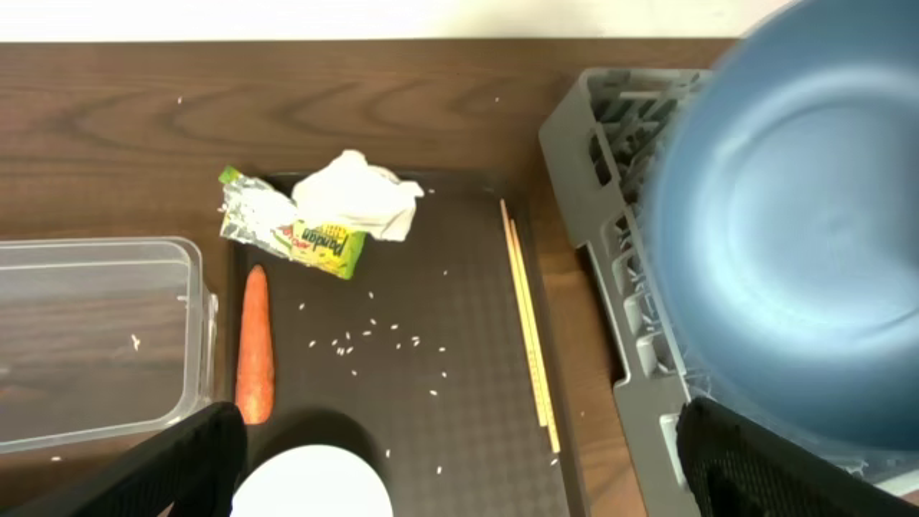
Sideways bump of the carrot with the gripper: trailing edge is right or left, camera view?
Answer: Right.
Plotting raw top-origin pixel (x, y) centers on a standard y-up chart, which point sits nearer the chart's bottom, the carrot or the yellow-green wrapper?
Answer: The yellow-green wrapper.
Which side of the photo is the yellow-green wrapper not on, right or left?
Answer: Right.
